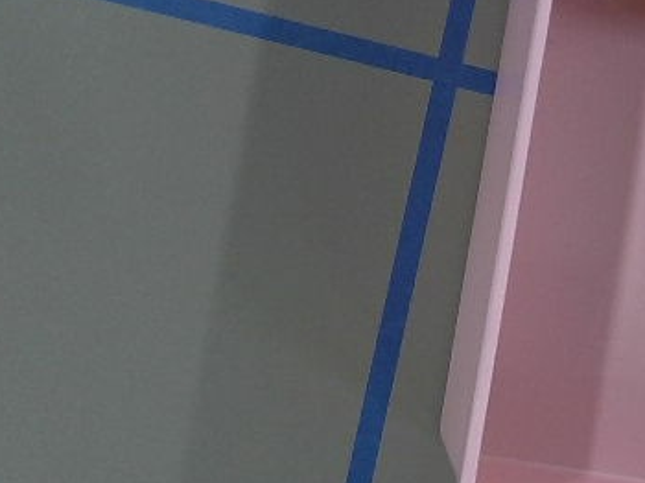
### How much distance separates the camera from the point at (535, 384) (metres)?
0.333

### Find the real distance, not the image one, between the point at (535, 384) and the point at (78, 471). Use metres.
0.179

### From where this photo was taken, how far away is the point at (386, 28) (metres)?
0.345

### Tell me the distance between the camera and the point at (268, 452). Use metres.
0.330

### I want to know how far the point at (80, 47) is from the camera. Use metres.
0.342

### distance the point at (386, 28) and the point at (80, 47)
Use metres.
0.118

### Tell me how far into the scene the point at (577, 139) sits, measured from the camera. Use metres.
0.341

### I need the actual distance from the point at (303, 251) to the point at (268, 452), not the on-screen one. Use metres.
0.079

